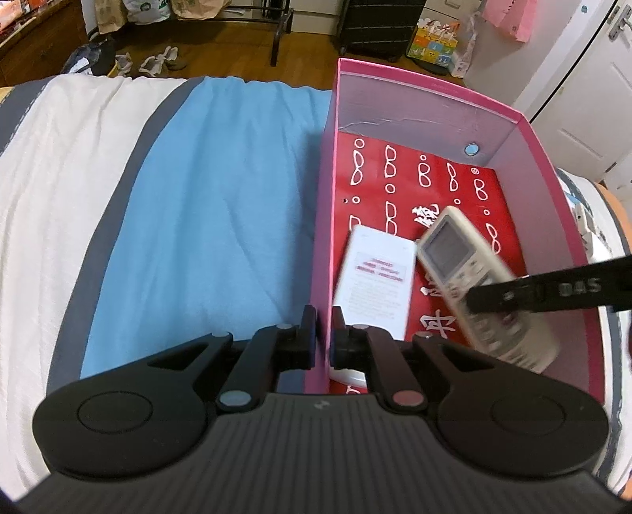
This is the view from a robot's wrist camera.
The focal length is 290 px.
If I drew a straight line from the spot at pixel (509, 70) to the spot at pixel (245, 226), how long would it be? Measure in centimetres.
Answer:
Approx. 148.4cm.
How far off is the spot at pixel (75, 212) from whoever took this picture? Measure in centimetres.
Answer:
Approx. 22.4cm.
Range to the spot at pixel (364, 36)? Measure in centimetres.
Answer:
Approx. 113.8cm.
camera to the spot at pixel (386, 18) distance pls
Measure in centimetres.
Answer:
Approx. 104.3cm.
closer to camera: the spot at pixel (509, 70) or the spot at pixel (245, 226)?
Answer:
The spot at pixel (245, 226).
Checking: how far is the spot at pixel (207, 138) from my camera right now? Measure in centimetres.
Answer:
Approx. 29.3cm.
I'd like the distance from the camera to the spot at pixel (498, 380). Measure in centimetres.
Answer:
Approx. 6.0cm.
